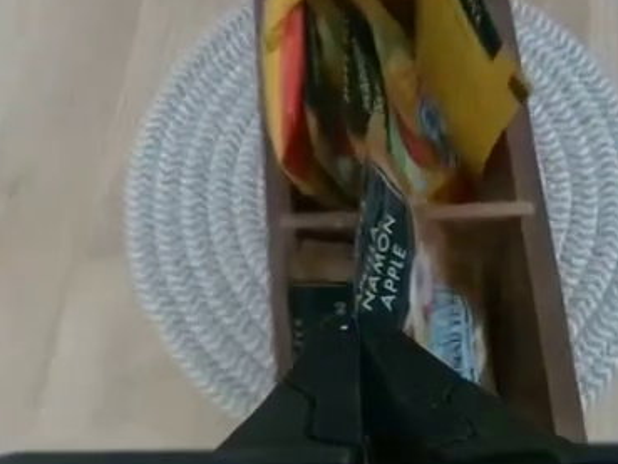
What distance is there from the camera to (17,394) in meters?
0.190

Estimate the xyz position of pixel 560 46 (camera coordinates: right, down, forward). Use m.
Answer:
(0.101, -0.075, 0.220)

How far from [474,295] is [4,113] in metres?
0.191

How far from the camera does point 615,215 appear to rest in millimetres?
204

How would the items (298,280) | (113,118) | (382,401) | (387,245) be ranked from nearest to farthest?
1. (382,401)
2. (387,245)
3. (298,280)
4. (113,118)

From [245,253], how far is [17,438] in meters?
0.102

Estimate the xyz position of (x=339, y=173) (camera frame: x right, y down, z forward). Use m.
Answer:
(0.007, -0.015, 0.135)

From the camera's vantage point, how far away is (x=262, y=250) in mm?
203

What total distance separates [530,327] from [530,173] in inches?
1.65

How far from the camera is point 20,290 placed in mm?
198

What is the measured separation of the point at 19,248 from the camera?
201 millimetres

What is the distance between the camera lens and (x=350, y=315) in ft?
0.345

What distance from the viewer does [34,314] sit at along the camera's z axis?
0.196 m

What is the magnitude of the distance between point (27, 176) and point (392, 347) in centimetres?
17.7

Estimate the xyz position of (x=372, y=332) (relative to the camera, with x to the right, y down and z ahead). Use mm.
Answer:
(11, 17, 93)

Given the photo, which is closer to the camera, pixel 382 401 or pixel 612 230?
pixel 382 401

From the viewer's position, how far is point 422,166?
15.2cm

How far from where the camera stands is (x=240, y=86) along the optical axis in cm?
21.6

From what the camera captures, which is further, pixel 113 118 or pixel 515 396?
pixel 113 118

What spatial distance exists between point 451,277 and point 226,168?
0.100 meters

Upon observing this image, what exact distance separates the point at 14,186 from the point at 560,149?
8.29 inches

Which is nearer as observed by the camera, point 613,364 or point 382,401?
point 382,401

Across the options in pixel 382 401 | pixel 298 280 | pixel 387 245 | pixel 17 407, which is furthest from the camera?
pixel 17 407
